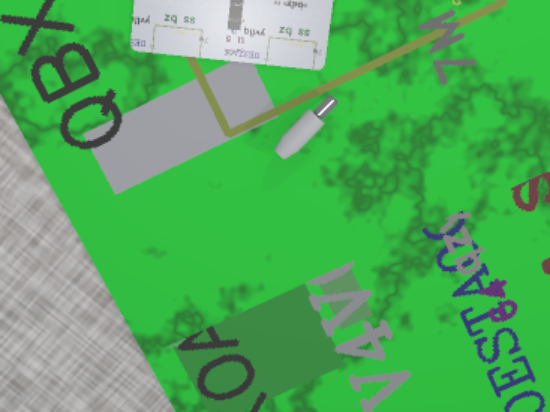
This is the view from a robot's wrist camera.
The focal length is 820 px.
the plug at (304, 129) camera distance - 14.2 inches
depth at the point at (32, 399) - 15.6 inches
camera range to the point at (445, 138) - 14.8 inches
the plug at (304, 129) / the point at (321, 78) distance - 1.0 inches
